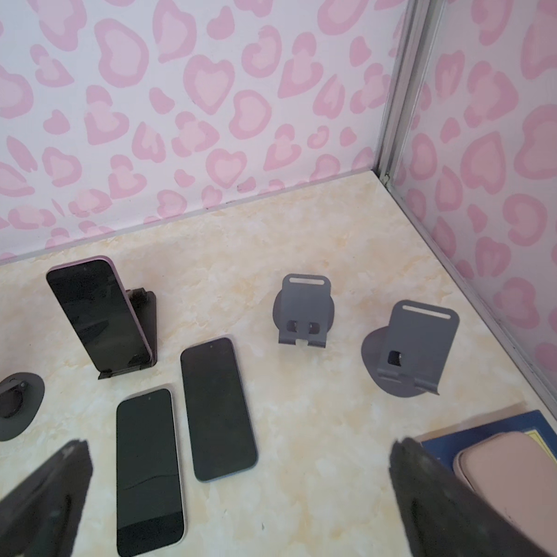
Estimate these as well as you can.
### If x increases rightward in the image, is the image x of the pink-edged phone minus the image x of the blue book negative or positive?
negative

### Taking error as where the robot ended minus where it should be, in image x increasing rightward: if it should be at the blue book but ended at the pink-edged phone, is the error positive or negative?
negative

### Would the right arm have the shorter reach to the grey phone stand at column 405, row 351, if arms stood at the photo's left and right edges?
yes

